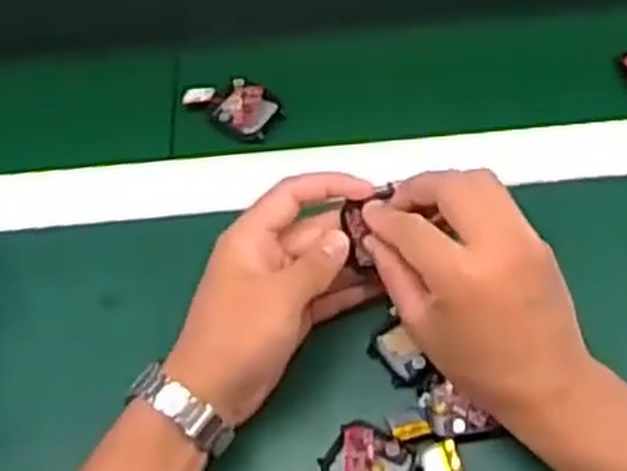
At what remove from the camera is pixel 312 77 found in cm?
85.8

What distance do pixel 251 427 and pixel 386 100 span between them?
0.45 m

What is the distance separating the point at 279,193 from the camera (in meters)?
0.48

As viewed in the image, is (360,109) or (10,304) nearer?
(10,304)

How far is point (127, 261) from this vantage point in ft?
1.84

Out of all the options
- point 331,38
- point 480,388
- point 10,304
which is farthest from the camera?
point 331,38

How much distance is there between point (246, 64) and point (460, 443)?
0.47 m

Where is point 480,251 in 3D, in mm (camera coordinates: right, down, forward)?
(76, 7, 419)

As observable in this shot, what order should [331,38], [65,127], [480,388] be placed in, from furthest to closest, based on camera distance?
[331,38] > [65,127] > [480,388]

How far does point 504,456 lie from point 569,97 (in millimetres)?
487

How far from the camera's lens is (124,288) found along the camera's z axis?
0.56m

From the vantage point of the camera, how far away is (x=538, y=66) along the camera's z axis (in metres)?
0.86

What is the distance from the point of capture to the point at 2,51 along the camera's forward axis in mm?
750

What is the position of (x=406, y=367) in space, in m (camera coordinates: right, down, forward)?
(0.050, 0.071, 0.500)

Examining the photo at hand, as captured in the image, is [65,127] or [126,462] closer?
[126,462]

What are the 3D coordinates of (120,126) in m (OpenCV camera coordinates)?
(-0.160, -0.091, 0.796)

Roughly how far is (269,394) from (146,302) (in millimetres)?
115

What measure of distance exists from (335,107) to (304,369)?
15.83 inches

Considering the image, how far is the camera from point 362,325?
515mm

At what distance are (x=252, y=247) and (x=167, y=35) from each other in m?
0.40

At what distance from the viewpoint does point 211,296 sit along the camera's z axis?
1.537 feet

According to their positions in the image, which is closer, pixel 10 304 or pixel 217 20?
pixel 10 304

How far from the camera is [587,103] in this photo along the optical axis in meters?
0.86
